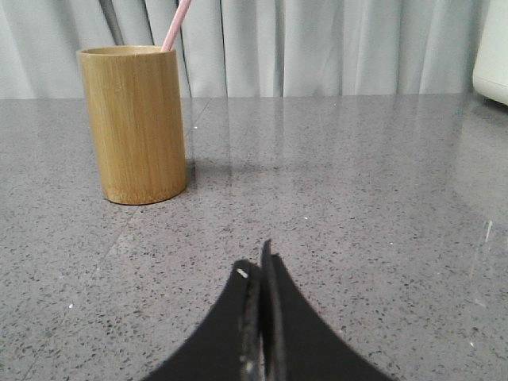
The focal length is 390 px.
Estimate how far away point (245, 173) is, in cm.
41.8
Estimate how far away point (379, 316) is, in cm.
22.4
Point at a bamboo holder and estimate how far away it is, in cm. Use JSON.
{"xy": [134, 123], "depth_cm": 32.5}
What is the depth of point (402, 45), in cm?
71.1
